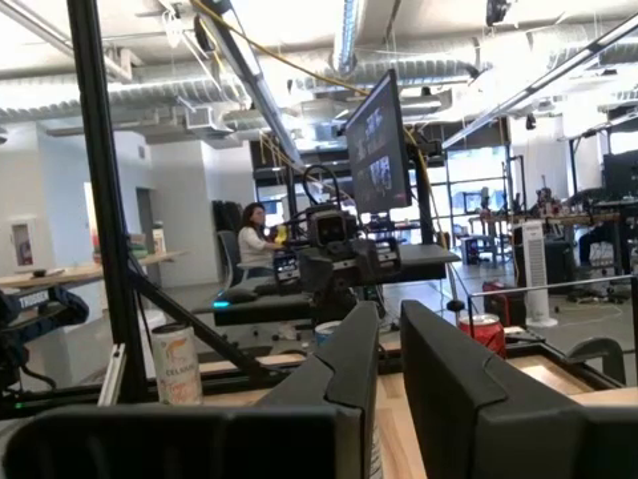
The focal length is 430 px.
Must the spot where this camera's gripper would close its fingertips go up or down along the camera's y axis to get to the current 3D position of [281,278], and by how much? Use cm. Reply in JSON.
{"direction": "down", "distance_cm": 3.6}

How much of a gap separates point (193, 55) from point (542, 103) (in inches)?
159.33

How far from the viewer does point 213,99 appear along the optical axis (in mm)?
4546

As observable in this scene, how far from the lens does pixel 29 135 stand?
4840mm

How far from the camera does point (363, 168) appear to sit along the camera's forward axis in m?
1.51

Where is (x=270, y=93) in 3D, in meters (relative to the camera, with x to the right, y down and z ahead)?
(-0.452, -1.384, 4.147)

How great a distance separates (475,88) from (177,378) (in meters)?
5.28

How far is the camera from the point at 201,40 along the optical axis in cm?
383.1

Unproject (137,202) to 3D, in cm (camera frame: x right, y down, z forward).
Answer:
(-221.2, -44.8, 546.4)

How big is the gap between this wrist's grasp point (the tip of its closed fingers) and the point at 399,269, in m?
0.55

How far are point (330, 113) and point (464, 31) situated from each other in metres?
1.73

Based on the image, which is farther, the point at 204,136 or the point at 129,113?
the point at 204,136

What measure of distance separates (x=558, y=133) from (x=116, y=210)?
5589 mm

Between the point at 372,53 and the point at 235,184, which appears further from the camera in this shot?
the point at 235,184

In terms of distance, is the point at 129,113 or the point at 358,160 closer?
the point at 358,160

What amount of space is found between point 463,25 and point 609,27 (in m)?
1.45

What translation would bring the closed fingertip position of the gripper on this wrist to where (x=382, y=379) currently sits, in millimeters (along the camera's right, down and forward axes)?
(90, 222, 625)

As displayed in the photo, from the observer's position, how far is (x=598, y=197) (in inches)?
155.83

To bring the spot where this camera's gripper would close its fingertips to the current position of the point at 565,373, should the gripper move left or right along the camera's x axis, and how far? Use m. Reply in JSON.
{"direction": "right", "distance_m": 0.373}

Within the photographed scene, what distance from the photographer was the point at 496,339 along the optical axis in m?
0.56

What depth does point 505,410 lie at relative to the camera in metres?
0.06

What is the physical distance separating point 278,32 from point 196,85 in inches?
39.69

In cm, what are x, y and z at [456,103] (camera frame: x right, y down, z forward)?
(169.5, -167.5, 517.1)

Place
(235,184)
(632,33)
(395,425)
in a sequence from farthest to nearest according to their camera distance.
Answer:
1. (235,184)
2. (632,33)
3. (395,425)

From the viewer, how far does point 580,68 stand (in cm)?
441.0

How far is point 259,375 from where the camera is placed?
2.495ft

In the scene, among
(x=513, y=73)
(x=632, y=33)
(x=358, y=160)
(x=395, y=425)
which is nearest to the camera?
(x=395, y=425)
